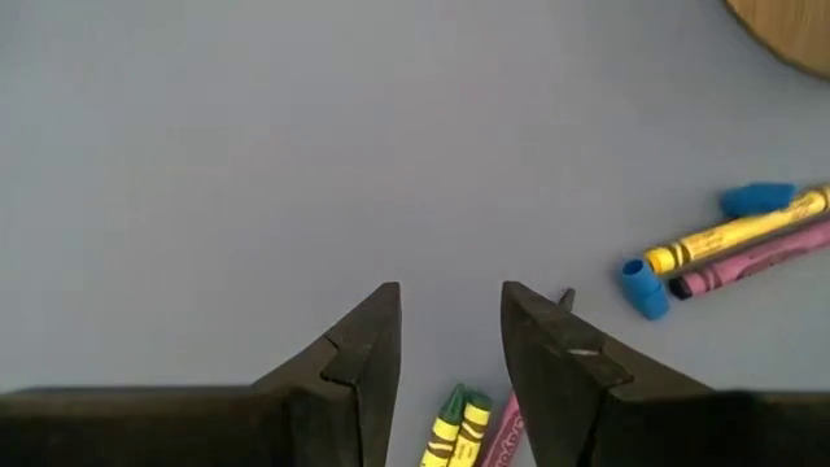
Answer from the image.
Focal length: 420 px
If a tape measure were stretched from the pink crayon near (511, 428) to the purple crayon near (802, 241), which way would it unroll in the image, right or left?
Right.
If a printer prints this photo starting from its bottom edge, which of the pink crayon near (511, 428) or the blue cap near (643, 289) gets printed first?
The pink crayon.
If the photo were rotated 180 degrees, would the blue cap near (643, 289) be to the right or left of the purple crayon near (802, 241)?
Right.
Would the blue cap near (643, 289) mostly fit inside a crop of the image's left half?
No.
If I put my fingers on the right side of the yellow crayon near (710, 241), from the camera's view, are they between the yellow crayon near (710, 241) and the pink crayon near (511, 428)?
No.
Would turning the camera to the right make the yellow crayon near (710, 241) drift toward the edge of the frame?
No.
